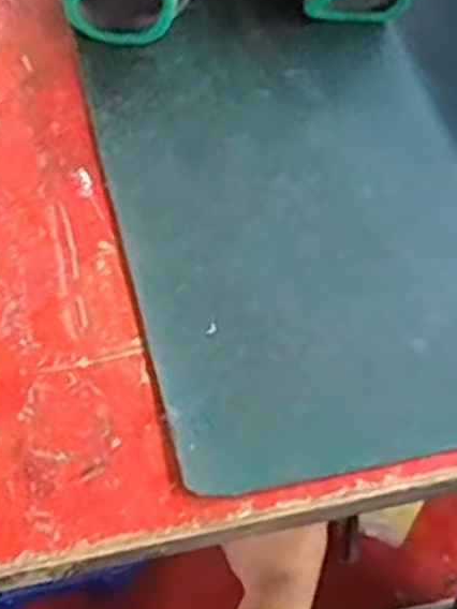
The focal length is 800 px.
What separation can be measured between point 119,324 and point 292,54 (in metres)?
0.18

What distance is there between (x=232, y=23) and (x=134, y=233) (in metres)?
0.14

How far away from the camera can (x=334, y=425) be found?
0.33 meters

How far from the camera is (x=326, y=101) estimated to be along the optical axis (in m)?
0.42

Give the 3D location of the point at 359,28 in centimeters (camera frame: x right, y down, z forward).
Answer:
(6.8, -14.2, 44.6)

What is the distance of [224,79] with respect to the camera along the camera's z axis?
42.8 centimetres

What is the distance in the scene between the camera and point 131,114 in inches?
16.36

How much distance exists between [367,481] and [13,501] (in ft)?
0.47

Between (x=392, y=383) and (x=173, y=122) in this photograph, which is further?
(x=173, y=122)

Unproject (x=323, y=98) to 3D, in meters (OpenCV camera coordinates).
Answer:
(0.047, -0.101, 0.421)

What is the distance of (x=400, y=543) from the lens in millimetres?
709

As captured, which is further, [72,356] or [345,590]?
[345,590]

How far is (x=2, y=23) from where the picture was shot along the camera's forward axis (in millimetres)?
444

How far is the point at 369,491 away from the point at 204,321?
10.2cm

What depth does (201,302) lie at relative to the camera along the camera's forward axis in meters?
0.36

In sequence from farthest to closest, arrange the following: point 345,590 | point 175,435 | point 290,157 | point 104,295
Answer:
point 345,590 → point 290,157 → point 104,295 → point 175,435

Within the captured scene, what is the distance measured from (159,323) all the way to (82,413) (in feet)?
0.17

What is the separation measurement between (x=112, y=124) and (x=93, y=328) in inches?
4.54

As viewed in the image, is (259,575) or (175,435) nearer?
(175,435)

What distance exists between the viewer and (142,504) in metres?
0.31

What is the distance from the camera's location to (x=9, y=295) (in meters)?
0.36

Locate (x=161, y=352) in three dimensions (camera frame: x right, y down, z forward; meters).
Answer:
(-0.029, 0.021, 0.343)

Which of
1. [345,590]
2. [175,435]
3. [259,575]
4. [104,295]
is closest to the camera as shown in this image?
[175,435]
